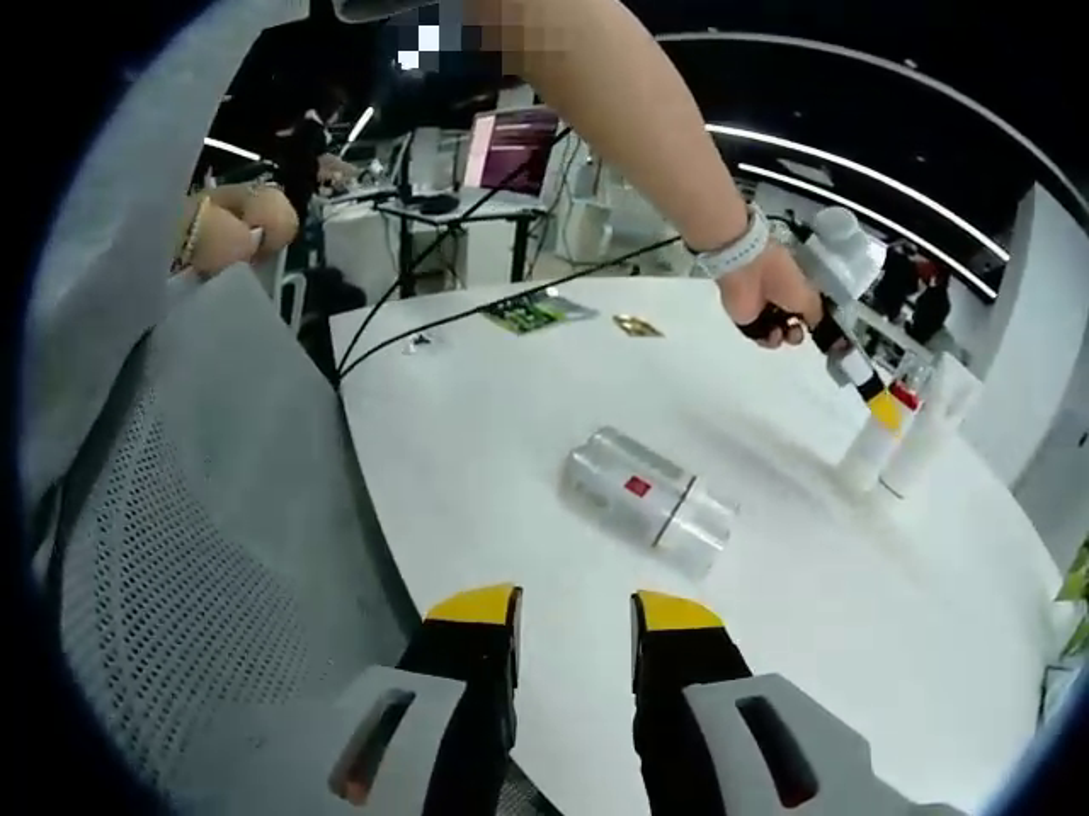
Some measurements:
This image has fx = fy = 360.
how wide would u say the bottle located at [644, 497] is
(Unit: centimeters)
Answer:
6.2cm wide.
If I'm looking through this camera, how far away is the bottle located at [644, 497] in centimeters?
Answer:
Somewhere near 22.2cm.
